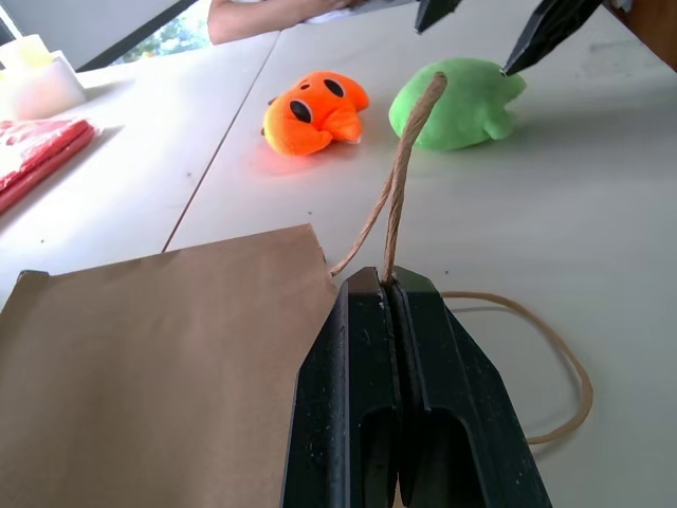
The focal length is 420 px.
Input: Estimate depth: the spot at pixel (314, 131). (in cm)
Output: roughly 32.8 cm
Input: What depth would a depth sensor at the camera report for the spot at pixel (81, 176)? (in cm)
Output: roughly 43.4 cm
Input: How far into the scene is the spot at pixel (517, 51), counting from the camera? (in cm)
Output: roughly 23.1 cm
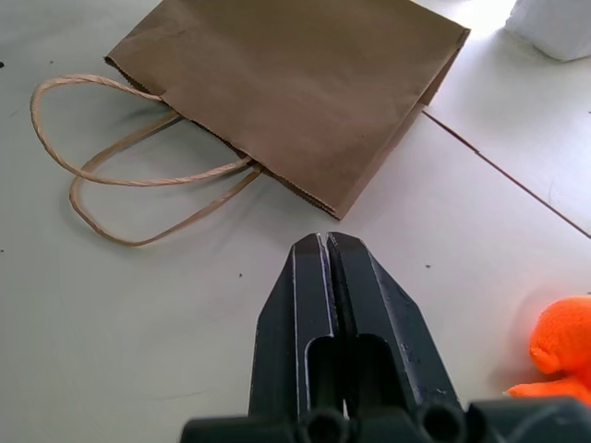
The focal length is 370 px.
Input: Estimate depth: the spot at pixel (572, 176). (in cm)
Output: roughly 24.4 cm
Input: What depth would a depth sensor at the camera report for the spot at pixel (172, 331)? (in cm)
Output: roughly 17.4 cm
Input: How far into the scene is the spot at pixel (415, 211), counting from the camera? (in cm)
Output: roughly 21.7 cm
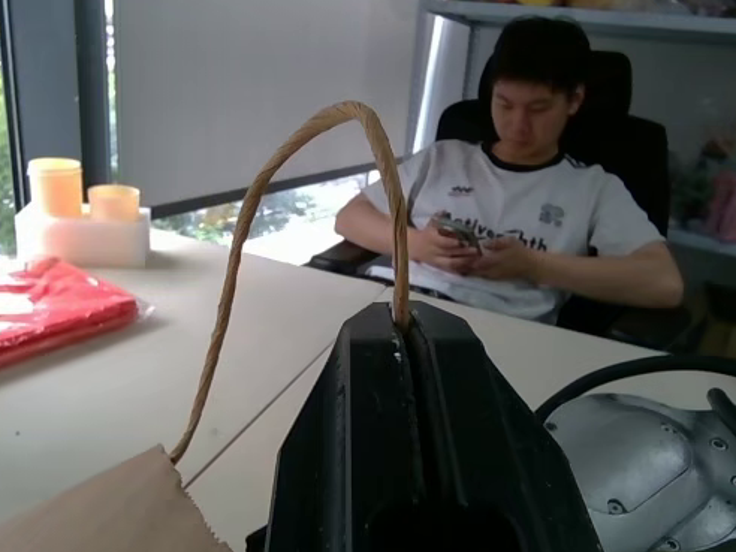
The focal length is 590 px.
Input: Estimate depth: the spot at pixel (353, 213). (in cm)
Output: roughly 102.7 cm
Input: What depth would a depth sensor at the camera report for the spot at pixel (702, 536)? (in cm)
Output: roughly 17.7 cm
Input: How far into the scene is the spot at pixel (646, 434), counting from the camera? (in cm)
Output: roughly 19.7 cm
